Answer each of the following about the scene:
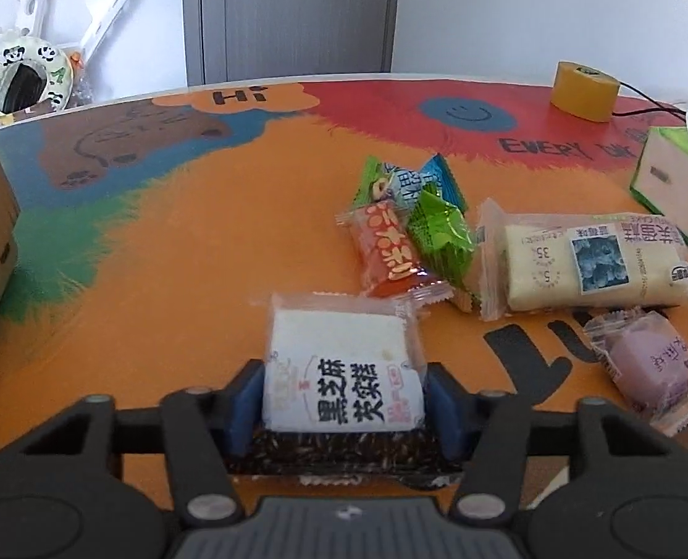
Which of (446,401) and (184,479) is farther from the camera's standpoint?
(446,401)

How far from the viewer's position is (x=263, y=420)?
0.12m

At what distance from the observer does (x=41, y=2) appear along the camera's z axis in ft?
3.80

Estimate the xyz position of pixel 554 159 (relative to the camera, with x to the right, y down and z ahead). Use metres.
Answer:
(0.172, -0.097, 0.341)

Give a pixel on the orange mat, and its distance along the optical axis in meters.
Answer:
(154, 294), 0.200 meters

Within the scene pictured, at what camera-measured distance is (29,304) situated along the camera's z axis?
188mm

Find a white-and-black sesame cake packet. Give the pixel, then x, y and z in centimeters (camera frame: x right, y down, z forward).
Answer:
[343,374], at (0.0, 2.8, 13.3)

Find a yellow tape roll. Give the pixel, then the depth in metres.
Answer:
[583,90], 0.425 metres

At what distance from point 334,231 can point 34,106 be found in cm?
150.8

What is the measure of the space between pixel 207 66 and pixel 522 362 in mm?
1787

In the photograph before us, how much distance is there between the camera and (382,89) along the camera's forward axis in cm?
43.8

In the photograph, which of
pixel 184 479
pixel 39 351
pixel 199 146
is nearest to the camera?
pixel 184 479

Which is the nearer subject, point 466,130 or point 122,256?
point 122,256

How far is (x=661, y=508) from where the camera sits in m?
0.05

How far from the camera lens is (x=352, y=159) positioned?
31.2 centimetres

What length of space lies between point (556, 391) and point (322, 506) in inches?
5.51

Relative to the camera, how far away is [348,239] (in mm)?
239

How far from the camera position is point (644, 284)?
188mm

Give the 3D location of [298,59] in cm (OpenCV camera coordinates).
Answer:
(-18.7, -89.3, 172.1)

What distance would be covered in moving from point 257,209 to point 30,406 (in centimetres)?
16.2
